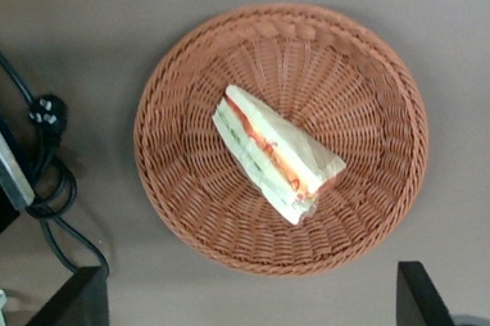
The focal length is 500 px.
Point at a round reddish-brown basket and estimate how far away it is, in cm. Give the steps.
Position in the image: (178, 191)
Endpoints: (134, 140), (427, 140)
Apparent span = 427 − 134 = 293 px
Physical span ≈ 29.0 cm
Depth = focal length × physical span / apparent span = 500 × 29.0 / 293 = 49.5 cm
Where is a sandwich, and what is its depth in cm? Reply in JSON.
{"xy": [276, 154], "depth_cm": 45.3}
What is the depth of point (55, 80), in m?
0.522
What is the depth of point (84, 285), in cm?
12.9
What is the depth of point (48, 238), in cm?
56.5
